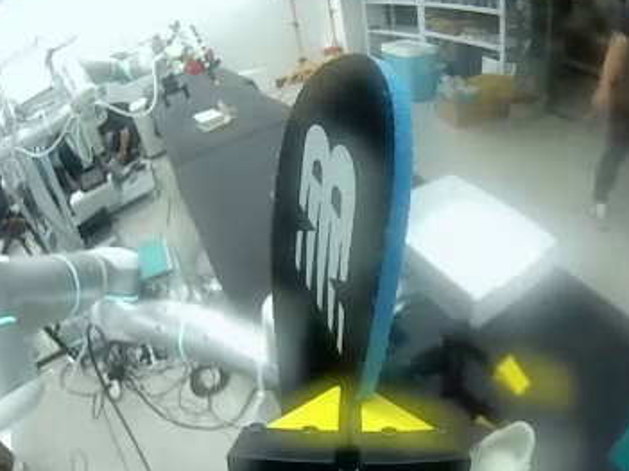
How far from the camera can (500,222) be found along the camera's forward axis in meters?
0.792

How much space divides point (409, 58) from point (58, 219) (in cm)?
340.6

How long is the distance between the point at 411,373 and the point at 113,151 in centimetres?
412.6

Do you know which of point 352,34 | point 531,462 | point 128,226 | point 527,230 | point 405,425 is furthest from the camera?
point 352,34

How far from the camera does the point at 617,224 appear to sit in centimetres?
184.3

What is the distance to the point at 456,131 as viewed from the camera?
3132 mm

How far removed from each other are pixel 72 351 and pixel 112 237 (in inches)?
30.64

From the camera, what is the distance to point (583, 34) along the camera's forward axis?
3.764 m

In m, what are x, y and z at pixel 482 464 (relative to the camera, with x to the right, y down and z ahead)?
(0.238, 0.336, 0.438)

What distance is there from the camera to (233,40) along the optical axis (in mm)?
4058

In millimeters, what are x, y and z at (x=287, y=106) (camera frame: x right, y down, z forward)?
(-156, -698, 1972)

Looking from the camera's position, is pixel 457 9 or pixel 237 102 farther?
pixel 457 9

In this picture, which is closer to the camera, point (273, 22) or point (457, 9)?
point (457, 9)

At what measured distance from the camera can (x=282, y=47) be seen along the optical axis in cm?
442.8

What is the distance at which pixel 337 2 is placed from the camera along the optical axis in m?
4.349

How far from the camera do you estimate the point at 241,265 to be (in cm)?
101.0

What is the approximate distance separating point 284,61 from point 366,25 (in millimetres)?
1287
